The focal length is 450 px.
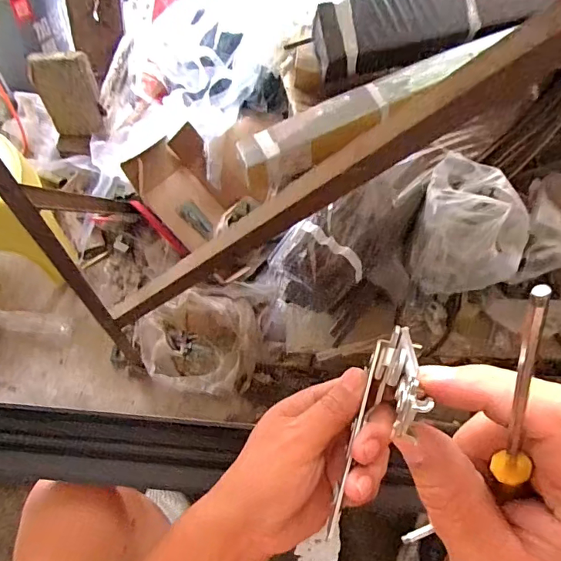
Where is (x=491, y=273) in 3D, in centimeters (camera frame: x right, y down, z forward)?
(32.3, 0.3, 72.8)

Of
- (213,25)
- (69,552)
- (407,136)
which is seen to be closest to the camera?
(69,552)

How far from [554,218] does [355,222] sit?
36.1cm

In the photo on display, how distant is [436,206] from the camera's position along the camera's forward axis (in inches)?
29.73

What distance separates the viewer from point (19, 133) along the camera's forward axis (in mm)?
1169

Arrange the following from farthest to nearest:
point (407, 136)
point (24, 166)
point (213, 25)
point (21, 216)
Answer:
point (213, 25) → point (24, 166) → point (21, 216) → point (407, 136)

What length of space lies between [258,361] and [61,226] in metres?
0.536

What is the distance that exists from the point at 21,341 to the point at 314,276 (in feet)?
2.273

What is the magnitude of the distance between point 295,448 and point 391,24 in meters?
0.934

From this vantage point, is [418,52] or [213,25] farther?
[213,25]

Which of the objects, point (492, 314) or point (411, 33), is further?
point (411, 33)

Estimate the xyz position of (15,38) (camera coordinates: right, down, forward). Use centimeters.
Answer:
(-65.8, -56.4, 123.4)

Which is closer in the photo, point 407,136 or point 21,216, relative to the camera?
point 407,136

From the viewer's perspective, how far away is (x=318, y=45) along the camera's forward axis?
39.14 inches

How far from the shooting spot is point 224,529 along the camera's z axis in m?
0.273

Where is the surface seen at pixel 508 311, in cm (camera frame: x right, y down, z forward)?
(39.1, 6.8, 80.0)

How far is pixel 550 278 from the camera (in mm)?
816

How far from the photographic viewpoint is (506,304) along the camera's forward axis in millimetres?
800

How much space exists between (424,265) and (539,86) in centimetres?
46.7

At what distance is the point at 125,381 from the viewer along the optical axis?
937 mm

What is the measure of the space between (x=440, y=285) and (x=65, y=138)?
945 millimetres

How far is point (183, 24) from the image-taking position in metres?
1.245

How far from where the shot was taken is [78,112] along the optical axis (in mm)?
1107
